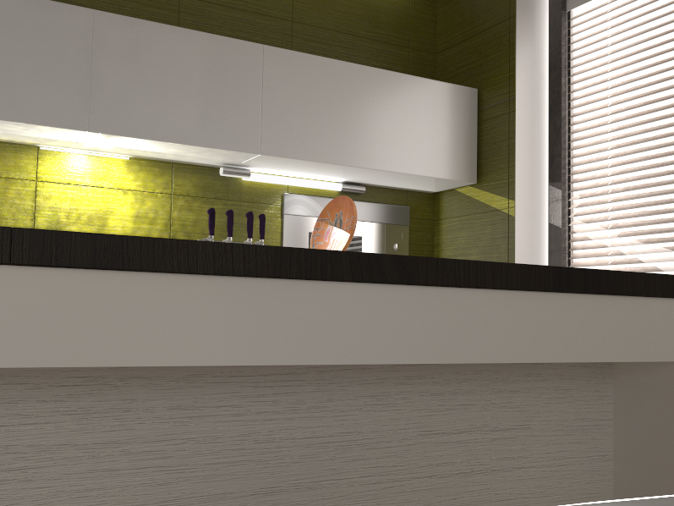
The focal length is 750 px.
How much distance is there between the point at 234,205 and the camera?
316 cm

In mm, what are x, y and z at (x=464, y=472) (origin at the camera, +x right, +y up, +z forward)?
(280, -483, 1654)

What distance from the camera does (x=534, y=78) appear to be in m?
3.29

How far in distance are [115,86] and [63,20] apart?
10.7 inches

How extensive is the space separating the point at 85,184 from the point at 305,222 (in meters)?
0.95

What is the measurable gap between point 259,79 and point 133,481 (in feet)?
6.27

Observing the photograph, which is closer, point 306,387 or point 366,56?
point 306,387

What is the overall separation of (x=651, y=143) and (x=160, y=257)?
36.6 ft

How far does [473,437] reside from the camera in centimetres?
167

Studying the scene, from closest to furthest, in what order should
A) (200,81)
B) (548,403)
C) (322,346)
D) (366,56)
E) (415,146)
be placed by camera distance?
(322,346)
(548,403)
(200,81)
(415,146)
(366,56)

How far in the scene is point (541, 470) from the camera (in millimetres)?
1765

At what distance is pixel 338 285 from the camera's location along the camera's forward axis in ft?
4.23

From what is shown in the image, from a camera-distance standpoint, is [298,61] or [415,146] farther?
[415,146]

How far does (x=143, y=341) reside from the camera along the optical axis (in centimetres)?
112

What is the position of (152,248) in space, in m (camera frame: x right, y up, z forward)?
(-0.28, 0.01, 1.13)

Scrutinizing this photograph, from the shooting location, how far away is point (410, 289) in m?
1.36

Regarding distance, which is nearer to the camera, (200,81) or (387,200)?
(200,81)

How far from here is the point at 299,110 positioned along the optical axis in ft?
9.71

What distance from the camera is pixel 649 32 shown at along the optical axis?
36.8 feet

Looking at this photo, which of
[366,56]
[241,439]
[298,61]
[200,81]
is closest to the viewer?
[241,439]

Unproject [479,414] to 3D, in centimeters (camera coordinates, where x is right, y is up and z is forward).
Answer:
(32, -36, 168)

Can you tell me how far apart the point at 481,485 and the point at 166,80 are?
1794mm

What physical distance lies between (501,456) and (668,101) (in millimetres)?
10709
